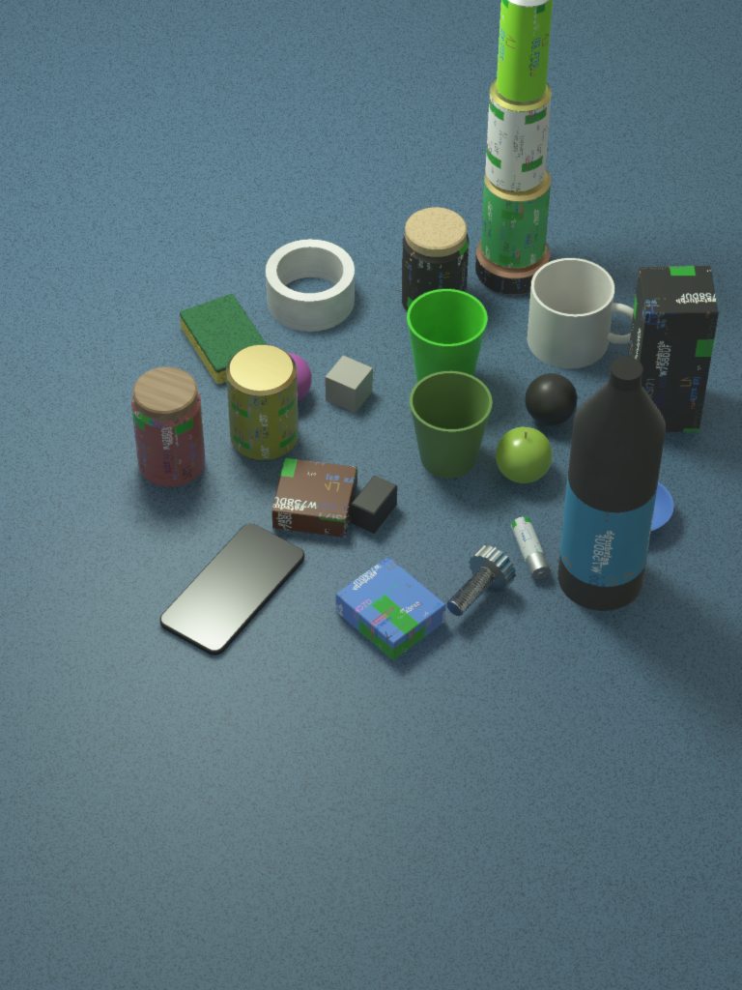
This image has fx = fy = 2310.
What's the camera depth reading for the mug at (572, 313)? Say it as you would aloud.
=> two hundred sixty-three centimetres
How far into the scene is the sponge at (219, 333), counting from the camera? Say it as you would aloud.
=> two hundred fifty-eight centimetres
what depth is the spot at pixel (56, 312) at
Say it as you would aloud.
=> two hundred sixty-four centimetres
